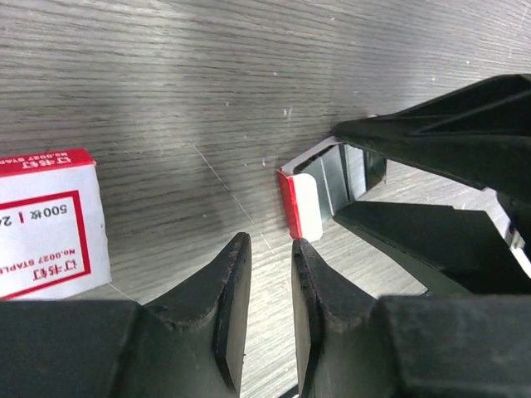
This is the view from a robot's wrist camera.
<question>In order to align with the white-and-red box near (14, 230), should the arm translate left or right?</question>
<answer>left</answer>
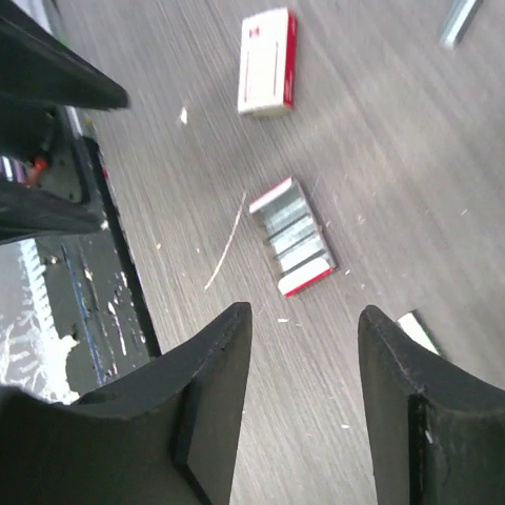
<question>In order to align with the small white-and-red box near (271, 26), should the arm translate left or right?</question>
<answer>left</answer>
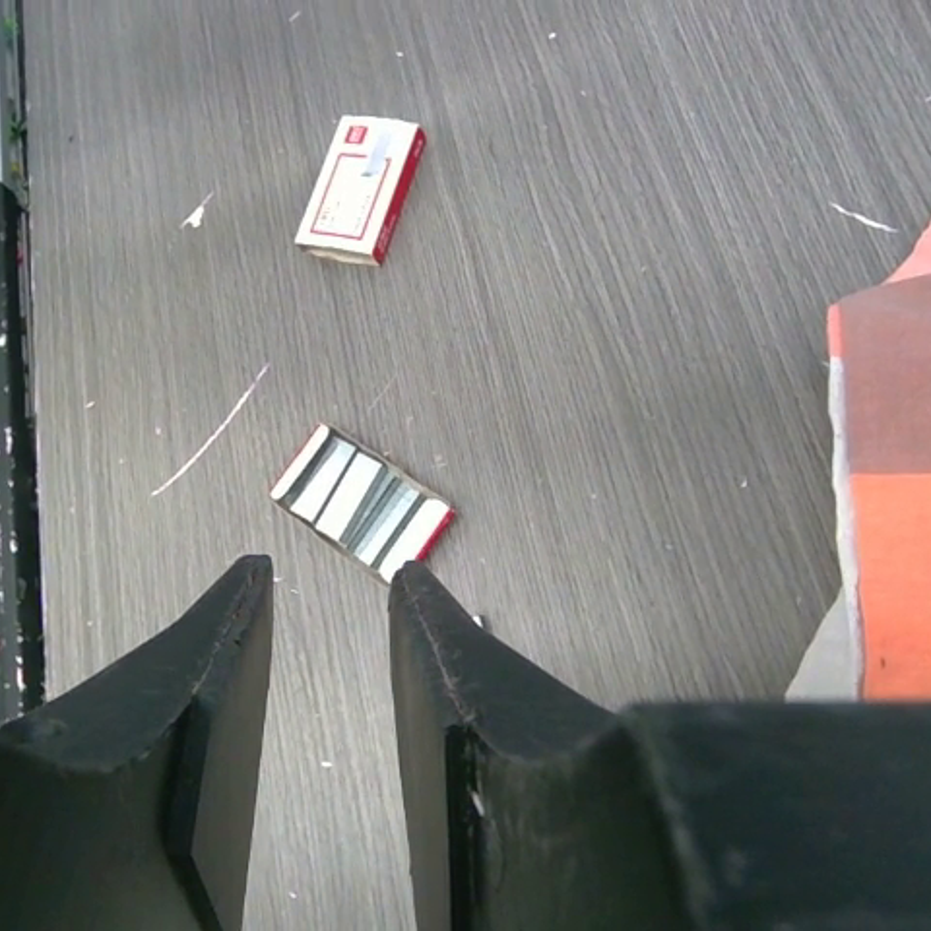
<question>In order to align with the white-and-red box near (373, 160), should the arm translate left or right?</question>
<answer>right</answer>
